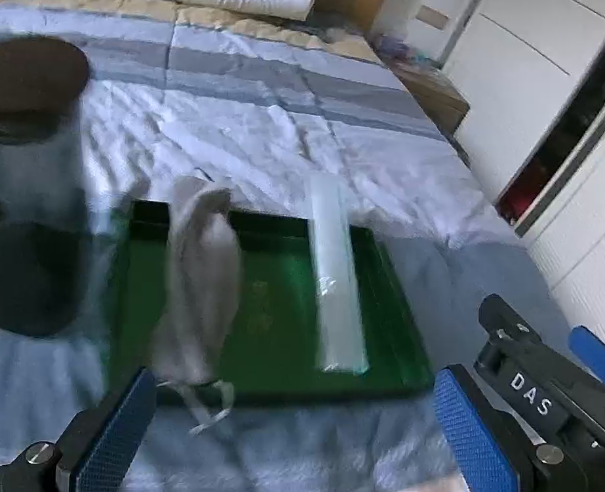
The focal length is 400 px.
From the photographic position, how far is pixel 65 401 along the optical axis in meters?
0.282

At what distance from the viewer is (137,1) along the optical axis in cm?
104.9

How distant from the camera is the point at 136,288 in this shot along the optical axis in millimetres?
378

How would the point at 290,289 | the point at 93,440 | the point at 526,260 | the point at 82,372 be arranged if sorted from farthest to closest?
the point at 526,260 > the point at 290,289 > the point at 82,372 > the point at 93,440

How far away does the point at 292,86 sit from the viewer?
35.17 inches

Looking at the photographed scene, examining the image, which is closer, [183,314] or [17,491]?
[17,491]

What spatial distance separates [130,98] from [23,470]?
0.712 m

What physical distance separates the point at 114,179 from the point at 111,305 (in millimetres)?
185

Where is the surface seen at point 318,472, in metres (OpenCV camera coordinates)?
(0.016, 0.205, 0.326)

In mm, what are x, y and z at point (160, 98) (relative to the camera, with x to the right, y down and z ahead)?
(-259, -274, 678)

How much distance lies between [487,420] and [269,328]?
348mm

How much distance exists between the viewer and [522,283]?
25.98 inches

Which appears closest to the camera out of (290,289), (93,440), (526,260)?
(93,440)

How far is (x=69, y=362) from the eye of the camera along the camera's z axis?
30.6 cm

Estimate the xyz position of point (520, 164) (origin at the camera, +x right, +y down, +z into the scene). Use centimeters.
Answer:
(101.5, -38.6, 166.2)

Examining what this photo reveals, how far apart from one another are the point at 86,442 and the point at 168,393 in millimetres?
274

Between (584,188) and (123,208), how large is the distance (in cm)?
163.0

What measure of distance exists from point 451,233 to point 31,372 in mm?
644

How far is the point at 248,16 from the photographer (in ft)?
4.100

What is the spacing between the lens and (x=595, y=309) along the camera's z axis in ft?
3.939

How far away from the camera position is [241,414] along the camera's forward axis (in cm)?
34.1

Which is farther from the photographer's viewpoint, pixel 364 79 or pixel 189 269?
pixel 364 79

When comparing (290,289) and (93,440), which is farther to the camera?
(290,289)
